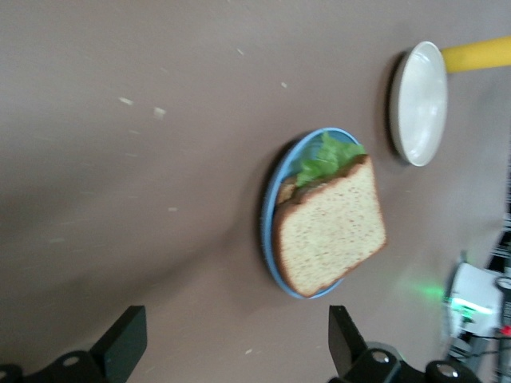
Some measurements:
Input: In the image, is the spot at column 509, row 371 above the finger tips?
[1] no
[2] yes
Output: 1
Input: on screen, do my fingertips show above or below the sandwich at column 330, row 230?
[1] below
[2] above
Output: 1
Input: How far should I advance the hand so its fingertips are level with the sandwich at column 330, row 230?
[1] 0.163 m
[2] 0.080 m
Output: 1
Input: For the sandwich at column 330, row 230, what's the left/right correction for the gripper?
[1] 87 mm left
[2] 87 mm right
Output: 2
